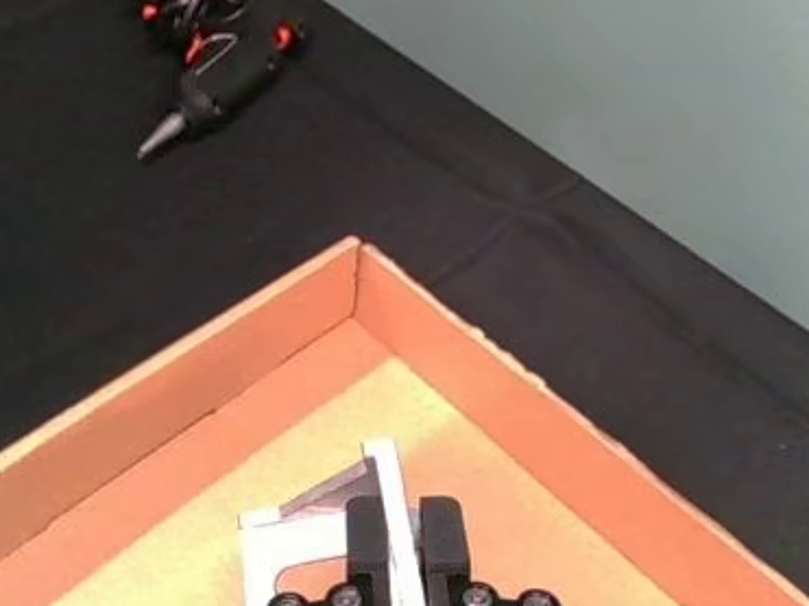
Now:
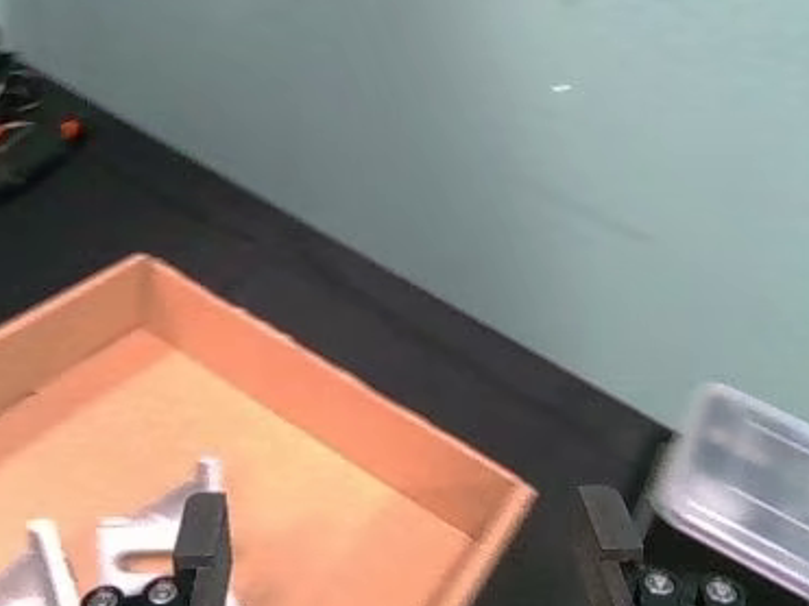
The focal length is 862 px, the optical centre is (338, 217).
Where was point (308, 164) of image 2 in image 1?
[571, 53]
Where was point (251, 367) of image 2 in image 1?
[490, 402]
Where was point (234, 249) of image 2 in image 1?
[476, 207]
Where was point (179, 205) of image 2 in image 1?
[411, 142]
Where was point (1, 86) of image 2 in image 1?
out of view
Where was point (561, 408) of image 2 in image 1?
out of view
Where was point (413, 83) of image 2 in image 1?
out of view
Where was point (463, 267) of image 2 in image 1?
[761, 192]
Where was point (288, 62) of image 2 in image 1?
out of view
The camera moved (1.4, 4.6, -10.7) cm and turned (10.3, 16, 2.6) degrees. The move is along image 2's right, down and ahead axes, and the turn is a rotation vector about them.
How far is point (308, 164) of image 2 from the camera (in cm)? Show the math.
Match in image 1: (571, 53)
Lens distortion: small
With the camera's turn undone = (571, 53) rotated by (-10.3, -16, -2.6) degrees = (319, 209)
Disparity in y = 209 − 164 = 45 px
Pixels from centre = 209 − 217 = -8 px
Depth = (focal length × move down − pixels from centre × move ahead) / disparity = (862 × 4.6 − (-8) × (-10.7)) / 45 = (3965.2 − 85.6) / 45 = 3879.6 / 45 = 86.2 cm
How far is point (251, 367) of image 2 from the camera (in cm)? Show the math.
Match in image 1: (490, 402)
Lens distortion: small
With the camera's turn undone = (490, 402) rotated by (-10.3, -16, -2.6) degrees = (261, 568)
Disparity in y = 568 − 367 = 201 px
Pixels from centre = 568 − 217 = 351 px
Depth = (focal length × move down − pixels from centre × move ahead) / disparity = (862 × 4.6 − 351 × (-10.7)) / 201 = (3965.2 − (-3755.7)) / 201 = 7720.9 / 201 = 38.4 cm
